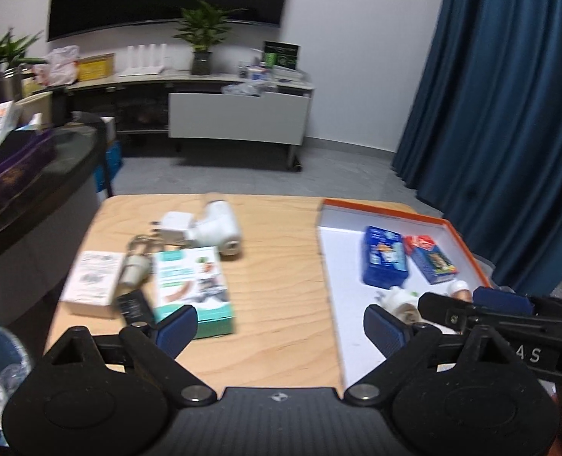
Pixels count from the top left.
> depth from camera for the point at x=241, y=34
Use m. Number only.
1.291
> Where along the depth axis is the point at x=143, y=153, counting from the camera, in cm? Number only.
138.3
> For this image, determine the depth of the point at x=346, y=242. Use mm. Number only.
408
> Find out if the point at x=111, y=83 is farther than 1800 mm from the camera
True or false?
False.
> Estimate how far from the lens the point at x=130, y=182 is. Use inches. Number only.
45.2
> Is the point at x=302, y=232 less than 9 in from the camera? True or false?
False.
